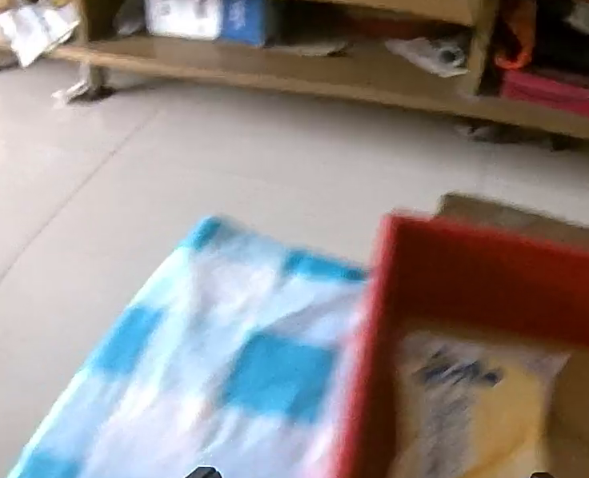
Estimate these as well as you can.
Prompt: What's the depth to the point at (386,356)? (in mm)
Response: 309 millimetres.

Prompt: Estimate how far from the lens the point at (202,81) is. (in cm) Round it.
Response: 114 centimetres.

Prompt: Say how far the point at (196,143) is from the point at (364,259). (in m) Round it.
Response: 0.38 metres.

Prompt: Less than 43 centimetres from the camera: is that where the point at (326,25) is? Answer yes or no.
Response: No.

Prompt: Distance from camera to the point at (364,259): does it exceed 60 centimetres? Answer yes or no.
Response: Yes.

